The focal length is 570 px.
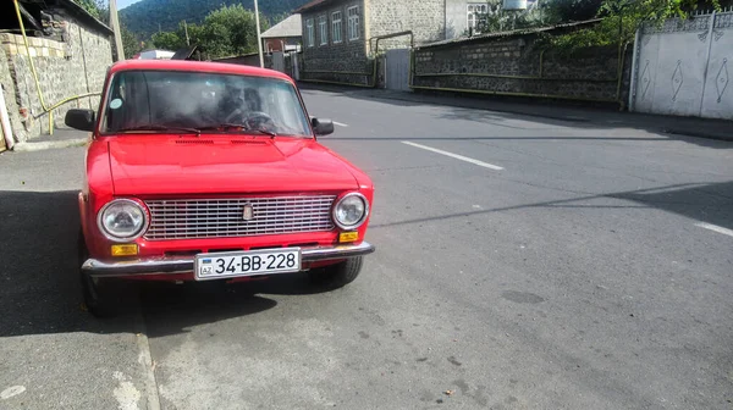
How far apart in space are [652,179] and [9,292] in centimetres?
745

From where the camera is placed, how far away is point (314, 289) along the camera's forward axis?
4.24 meters

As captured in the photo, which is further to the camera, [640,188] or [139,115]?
[640,188]

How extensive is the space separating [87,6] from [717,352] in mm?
34095

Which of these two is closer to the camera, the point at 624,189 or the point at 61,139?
the point at 624,189

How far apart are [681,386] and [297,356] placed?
205cm

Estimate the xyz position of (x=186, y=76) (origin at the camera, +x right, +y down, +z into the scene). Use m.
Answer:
(-1.44, -1.03, 4.57)

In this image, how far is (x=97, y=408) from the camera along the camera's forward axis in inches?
106

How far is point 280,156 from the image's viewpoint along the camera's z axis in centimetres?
392

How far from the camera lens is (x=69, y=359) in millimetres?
3129

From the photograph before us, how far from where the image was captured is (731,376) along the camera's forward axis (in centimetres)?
304

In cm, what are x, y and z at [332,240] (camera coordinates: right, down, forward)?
(-22, 23, 366)

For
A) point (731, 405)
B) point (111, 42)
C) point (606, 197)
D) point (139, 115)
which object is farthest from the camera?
point (111, 42)

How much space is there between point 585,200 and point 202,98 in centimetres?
453

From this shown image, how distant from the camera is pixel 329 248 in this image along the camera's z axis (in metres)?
3.61

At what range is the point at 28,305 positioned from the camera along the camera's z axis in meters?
3.79

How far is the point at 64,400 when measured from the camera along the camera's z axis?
274 cm

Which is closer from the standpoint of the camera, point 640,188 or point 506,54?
point 640,188

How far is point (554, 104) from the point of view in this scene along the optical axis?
18.8 meters

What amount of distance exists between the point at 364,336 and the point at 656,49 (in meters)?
15.0

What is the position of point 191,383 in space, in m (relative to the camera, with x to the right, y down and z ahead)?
(-0.92, 0.93, 2.98)

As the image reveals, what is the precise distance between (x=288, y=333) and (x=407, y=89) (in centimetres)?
2651

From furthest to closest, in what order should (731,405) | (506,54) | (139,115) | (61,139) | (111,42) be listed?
(111,42)
(506,54)
(61,139)
(139,115)
(731,405)
